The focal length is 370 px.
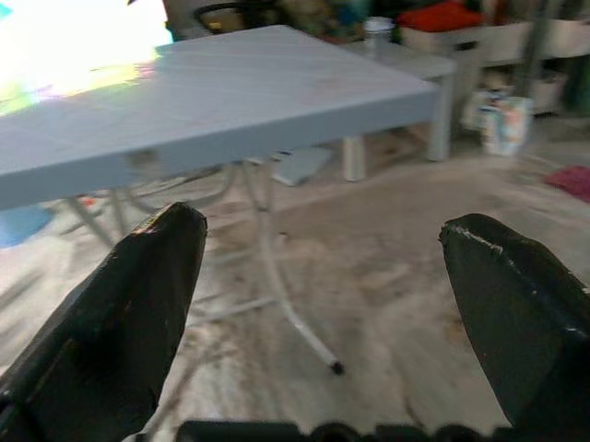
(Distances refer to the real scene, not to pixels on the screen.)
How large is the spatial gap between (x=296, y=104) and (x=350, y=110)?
66 millimetres

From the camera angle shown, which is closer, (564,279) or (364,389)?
(564,279)

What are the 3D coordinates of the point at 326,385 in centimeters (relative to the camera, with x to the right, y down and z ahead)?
(7.9, 40.8, 90.6)

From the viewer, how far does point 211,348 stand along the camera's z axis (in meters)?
1.039

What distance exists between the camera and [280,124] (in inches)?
16.95

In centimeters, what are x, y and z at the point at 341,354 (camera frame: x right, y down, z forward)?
(12.2, 35.6, 97.1)

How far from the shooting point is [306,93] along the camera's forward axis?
490 mm

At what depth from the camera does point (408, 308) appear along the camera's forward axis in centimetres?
106.7

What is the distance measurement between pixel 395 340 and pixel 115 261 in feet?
3.326

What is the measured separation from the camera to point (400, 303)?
1083mm

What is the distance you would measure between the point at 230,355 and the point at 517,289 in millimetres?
1032

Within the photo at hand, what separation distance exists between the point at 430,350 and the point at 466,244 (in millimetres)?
971

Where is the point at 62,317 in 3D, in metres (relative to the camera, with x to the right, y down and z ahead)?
(-0.039, 0.017, 0.063)

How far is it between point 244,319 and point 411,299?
490 millimetres

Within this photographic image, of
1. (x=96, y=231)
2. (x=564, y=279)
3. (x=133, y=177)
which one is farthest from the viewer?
(x=96, y=231)

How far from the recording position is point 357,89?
19.03 inches

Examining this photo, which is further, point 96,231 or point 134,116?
point 96,231

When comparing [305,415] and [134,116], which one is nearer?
[134,116]

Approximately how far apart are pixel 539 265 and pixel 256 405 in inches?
37.05

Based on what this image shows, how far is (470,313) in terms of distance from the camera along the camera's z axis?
0.088m

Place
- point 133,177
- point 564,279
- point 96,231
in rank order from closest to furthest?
1. point 564,279
2. point 133,177
3. point 96,231

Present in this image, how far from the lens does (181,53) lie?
81.0cm

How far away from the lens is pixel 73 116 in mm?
492
